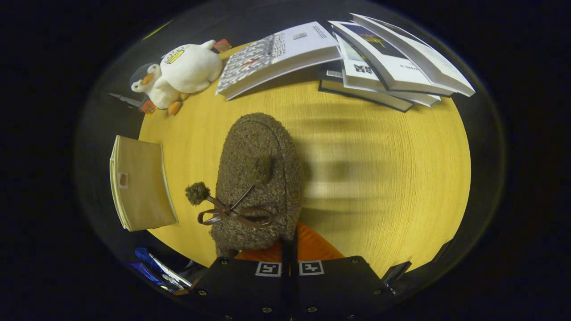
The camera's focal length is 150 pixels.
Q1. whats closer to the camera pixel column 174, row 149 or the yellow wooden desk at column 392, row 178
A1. The yellow wooden desk at column 392, row 178 sits closer.

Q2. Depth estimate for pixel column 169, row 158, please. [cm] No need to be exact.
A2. I'd say 31 cm.

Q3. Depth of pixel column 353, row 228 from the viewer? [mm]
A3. The camera is 191 mm from pixel column 353, row 228.

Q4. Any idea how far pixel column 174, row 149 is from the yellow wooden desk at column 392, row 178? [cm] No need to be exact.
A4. It comes to 49 cm.

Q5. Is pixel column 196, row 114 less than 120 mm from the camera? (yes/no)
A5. no

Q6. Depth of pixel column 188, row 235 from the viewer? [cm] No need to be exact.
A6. Close to 28 cm.

